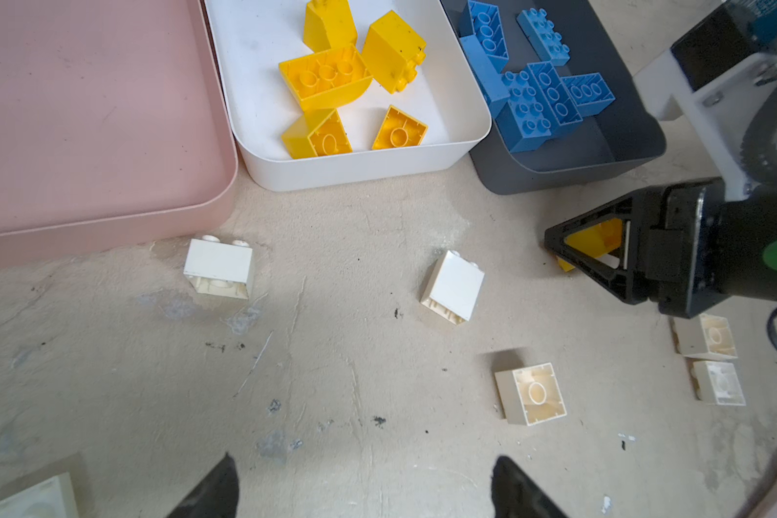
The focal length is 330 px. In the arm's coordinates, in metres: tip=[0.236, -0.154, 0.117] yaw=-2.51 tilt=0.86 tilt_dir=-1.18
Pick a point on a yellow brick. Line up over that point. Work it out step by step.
Yellow brick: pixel (596, 239)
Where the gripper would land: (314, 445)
Error right in the image ≈ 0.200 m
Error up in the image ≈ 0.128 m
Image right, in the arm's axes = (cos(yaw), sin(yaw)) = (cos(-2.51), sin(-2.51)) = (-0.807, -0.590)
Image up, in the arm's axes = (-sin(yaw), cos(yaw)) = (0.590, -0.807)
Move = error right × image right + error up × image up = 0.200 × (-0.807, -0.590) + 0.128 × (0.590, -0.807) = (-0.086, -0.221) m
New position = tip + move = (0.236, -0.154) + (-0.086, -0.221) = (0.150, -0.375) m
Length of the move = √((-0.086)² + (-0.221)²) = 0.237 m
Lined up before the move (within 0.02 m)? 0.237 ≥ 0.02, so no
